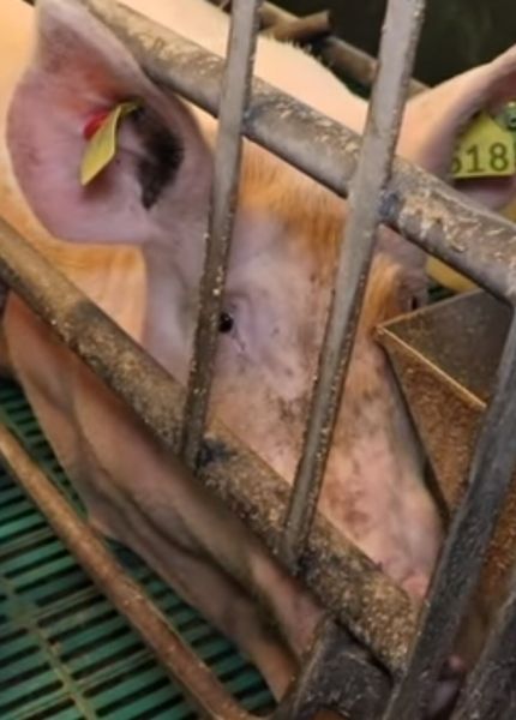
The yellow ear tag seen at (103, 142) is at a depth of 119 cm.
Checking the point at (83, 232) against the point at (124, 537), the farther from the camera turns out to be the point at (124, 537).
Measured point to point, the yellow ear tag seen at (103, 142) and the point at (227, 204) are 10 cm apart.
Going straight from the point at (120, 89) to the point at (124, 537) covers 48 cm.
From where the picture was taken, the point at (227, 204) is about 112 cm away.
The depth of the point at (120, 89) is 122 cm.
